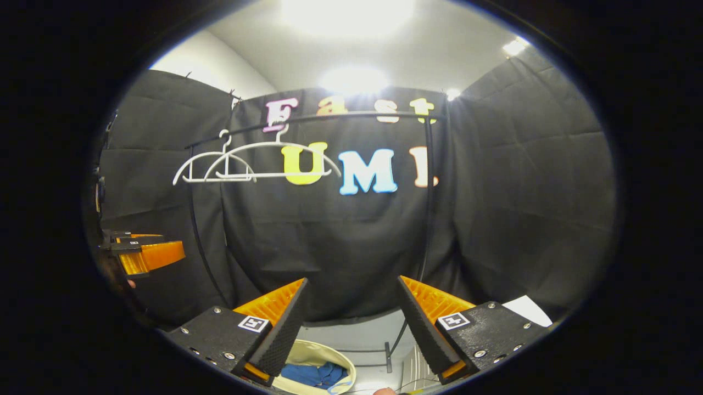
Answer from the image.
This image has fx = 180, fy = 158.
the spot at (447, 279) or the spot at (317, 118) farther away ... The spot at (447, 279)
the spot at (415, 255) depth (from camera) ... 104 cm
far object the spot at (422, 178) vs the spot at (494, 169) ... The spot at (422, 178)
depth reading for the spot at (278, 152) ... 108 cm
